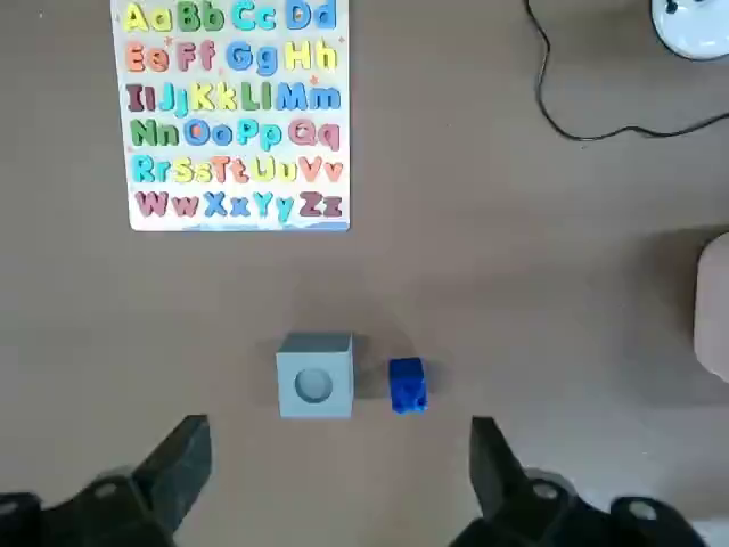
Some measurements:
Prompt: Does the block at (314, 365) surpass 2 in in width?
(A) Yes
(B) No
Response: A

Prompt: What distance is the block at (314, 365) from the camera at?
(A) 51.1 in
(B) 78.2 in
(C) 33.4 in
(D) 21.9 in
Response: D

